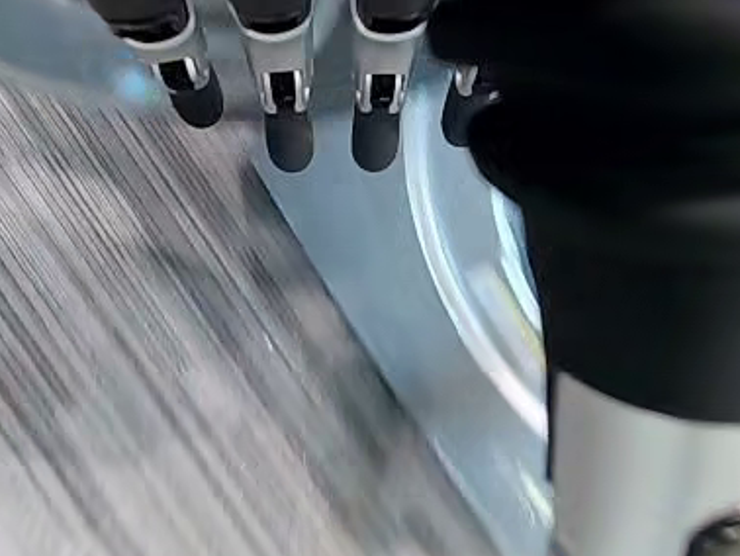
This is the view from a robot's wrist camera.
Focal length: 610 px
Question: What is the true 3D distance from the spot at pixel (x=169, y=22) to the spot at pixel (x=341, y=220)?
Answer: 434 mm

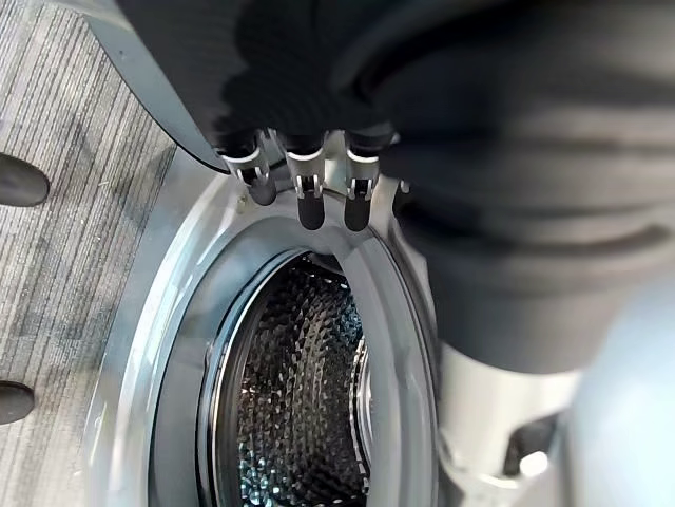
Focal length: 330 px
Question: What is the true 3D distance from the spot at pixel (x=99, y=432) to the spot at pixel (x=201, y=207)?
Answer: 328 mm

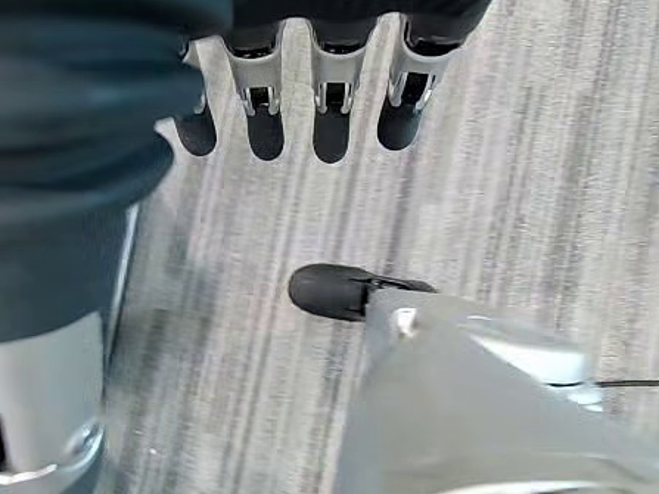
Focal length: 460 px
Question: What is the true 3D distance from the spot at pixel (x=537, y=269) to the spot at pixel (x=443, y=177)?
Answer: 159 mm

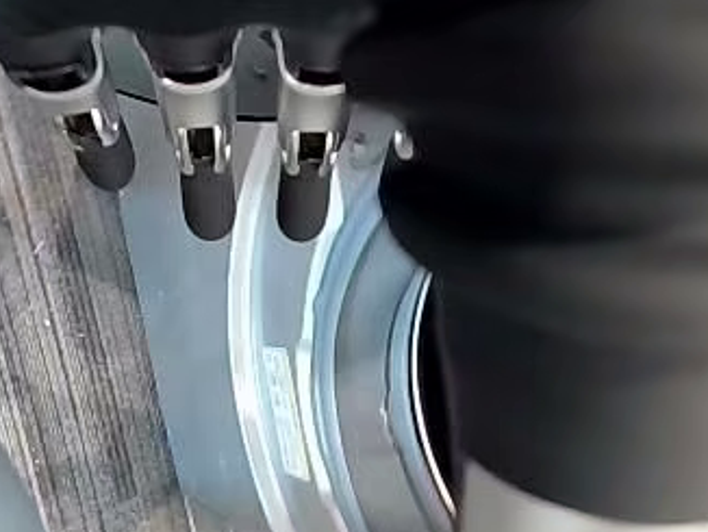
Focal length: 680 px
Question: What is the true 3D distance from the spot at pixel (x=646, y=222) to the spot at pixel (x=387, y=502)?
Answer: 371 mm

